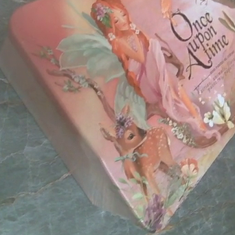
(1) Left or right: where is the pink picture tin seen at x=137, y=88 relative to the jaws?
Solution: Right
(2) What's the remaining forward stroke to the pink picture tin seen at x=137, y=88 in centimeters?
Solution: 11.0 cm
